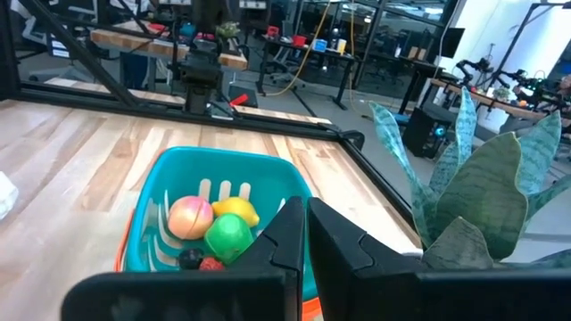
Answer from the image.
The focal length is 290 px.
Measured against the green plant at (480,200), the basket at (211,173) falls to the left in the image.
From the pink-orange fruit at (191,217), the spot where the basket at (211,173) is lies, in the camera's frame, 0.02 metres to the right, 0.06 metres up and 0.05 metres forward.
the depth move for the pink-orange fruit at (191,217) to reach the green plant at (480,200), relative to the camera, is closer
